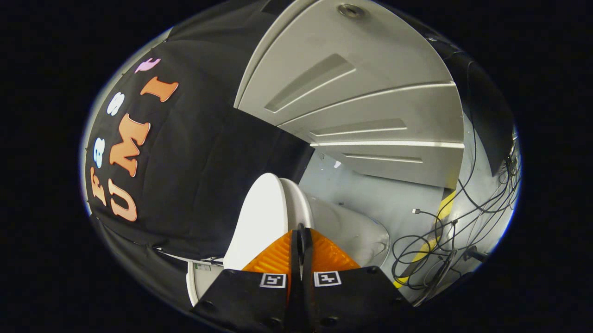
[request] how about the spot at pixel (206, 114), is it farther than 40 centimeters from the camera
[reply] yes
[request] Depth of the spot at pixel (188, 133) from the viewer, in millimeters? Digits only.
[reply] 615
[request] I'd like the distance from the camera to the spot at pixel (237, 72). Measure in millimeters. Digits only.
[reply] 622
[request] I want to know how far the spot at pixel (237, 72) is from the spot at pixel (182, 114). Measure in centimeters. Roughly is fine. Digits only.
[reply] 40
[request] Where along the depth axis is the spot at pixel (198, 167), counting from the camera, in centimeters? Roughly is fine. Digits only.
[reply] 70
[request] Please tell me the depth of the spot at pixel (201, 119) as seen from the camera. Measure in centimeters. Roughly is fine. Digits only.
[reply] 63
